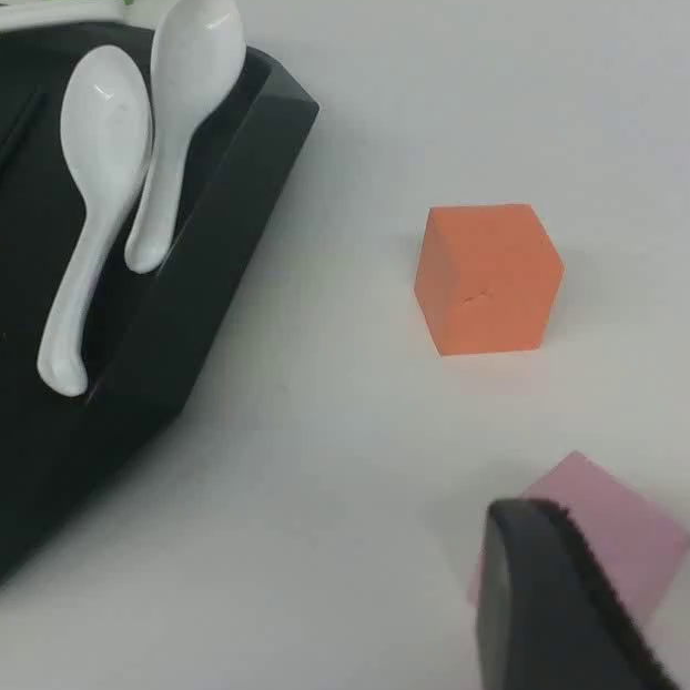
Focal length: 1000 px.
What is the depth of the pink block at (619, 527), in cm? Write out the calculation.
Real span ~ 3.6 cm
Opposite edges: (560, 461), (671, 585)
Apparent span = sqrt((671 - 560)**2 + (585 - 461)**2) = 166 px
Depth = focal length * real span / apparent span = 1000 * 3.6 / 166 = 21.7 cm
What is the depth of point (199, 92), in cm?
40.1
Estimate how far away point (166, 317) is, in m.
0.288
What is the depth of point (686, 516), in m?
0.272
